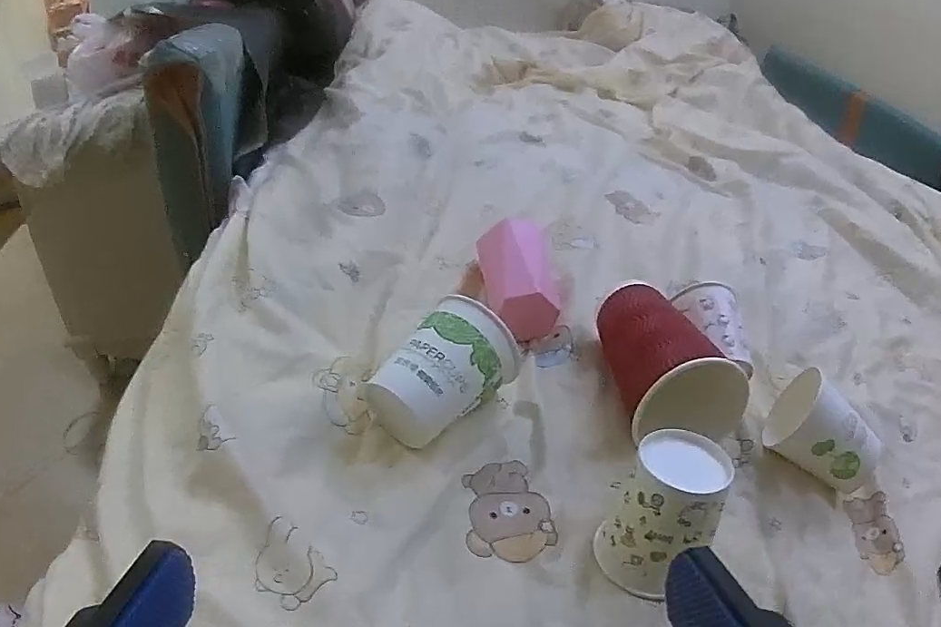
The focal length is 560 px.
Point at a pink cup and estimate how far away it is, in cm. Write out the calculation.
Pixel: (517, 279)
Edges: (483, 290), (553, 272)
Size in the image = sqrt((553 - 483)^2 + (290 - 272)^2) = 72 px
Actual size ≈ 5.8 cm
Depth = focal length * actual size / size in the image = 560 * 5.8 / 72 = 45.1 cm
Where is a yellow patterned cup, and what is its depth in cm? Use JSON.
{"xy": [662, 515], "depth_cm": 24.9}
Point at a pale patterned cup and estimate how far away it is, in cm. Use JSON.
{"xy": [719, 318], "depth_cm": 38.4}
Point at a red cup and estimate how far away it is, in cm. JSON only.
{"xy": [670, 360], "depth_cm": 32.0}
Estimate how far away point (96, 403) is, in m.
1.014
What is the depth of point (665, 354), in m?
0.327
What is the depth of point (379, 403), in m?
0.333
